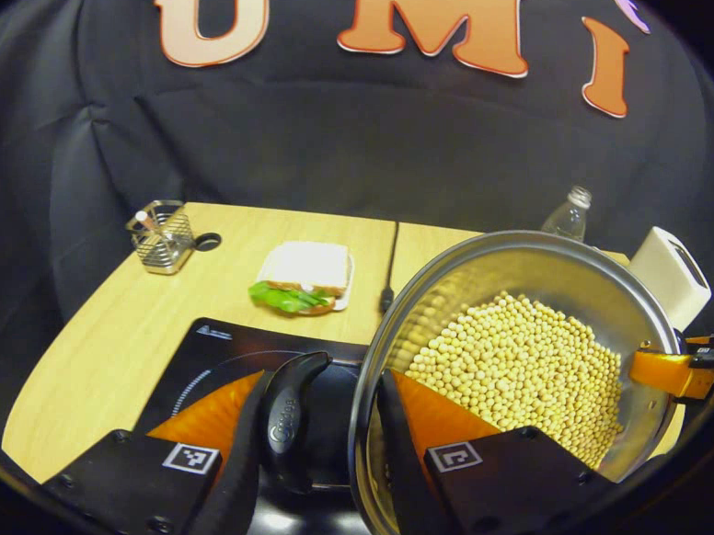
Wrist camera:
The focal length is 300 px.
Input: What's the range from the camera to pixel 489,188? Report lengths in millimetres. A rough figure will do.
Output: 599 mm
Input: What's the distance to pixel 215,460 from the camera position? Report lengths in millimetres. A rough figure will do.
Output: 62 mm
Input: Which is closer to where the photo was taken from, the induction cooktop located at 211,354 or pixel 385,201?
Output: the induction cooktop located at 211,354
Input: Looking at this photo, what's the depth of pixel 334,174? Report lengths in millimetres. A rough figure will do.
Output: 623 mm
